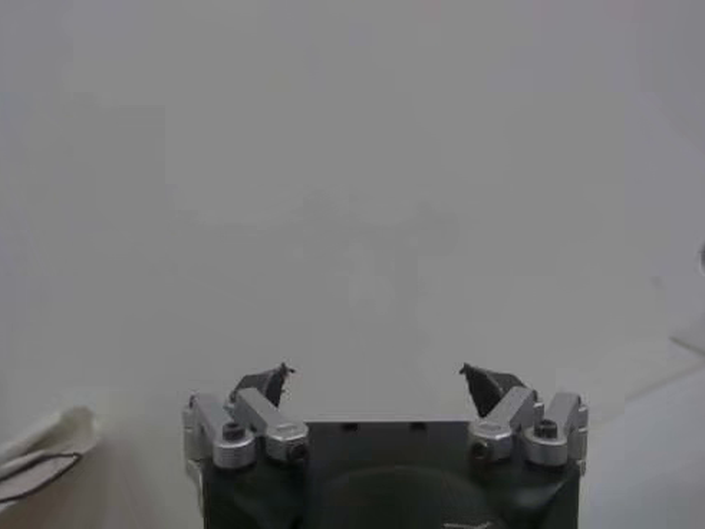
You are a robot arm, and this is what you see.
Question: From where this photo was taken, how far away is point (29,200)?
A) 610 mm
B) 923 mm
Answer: A)

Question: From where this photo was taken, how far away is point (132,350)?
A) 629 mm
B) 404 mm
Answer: A)

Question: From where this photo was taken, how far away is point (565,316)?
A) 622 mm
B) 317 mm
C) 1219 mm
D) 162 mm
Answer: A)

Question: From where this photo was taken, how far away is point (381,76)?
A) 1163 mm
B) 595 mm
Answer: B)

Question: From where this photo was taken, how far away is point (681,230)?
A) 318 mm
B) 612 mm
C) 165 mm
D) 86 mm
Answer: B)

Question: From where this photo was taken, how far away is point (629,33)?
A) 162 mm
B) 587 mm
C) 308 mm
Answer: B)

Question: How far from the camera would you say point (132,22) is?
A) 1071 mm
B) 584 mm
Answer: B)

